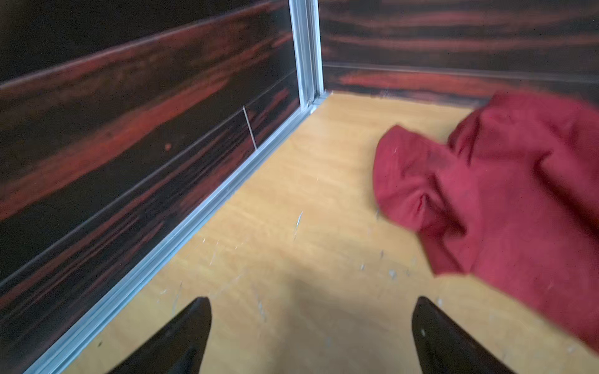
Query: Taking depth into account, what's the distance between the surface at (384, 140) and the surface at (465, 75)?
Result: Approximately 21.1cm.
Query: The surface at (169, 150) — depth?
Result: 25.4cm, roughly.
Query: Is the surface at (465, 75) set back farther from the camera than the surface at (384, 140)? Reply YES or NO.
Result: YES
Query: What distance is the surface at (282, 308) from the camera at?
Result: Close to 17.2cm.
